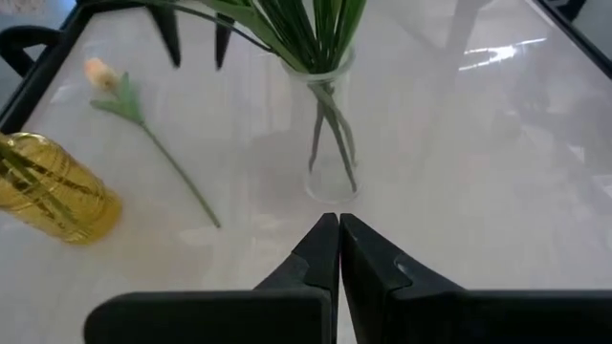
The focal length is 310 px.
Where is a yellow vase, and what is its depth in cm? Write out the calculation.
Pixel: (53, 195)
Edge pixels: (31, 226), (70, 156)
Apparent size = √((70 - 31)² + (226 - 156)²) = 80 px
True size ≈ 7.2 cm
Depth = focal length × true size / apparent size = 310 × 7.2 / 80 = 27.9 cm
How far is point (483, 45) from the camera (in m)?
0.42
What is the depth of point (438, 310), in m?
0.04
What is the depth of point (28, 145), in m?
0.24
